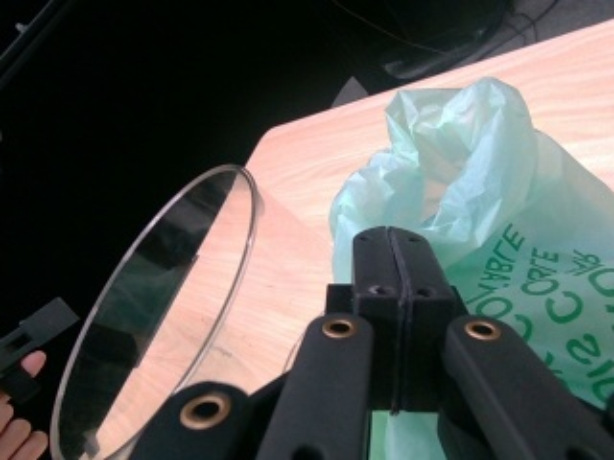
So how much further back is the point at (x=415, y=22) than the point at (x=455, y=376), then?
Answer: 1.444 m
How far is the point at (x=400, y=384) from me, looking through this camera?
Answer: 0.081 m
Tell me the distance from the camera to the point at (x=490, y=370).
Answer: 0.060 m
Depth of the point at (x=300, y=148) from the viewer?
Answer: 0.574 m
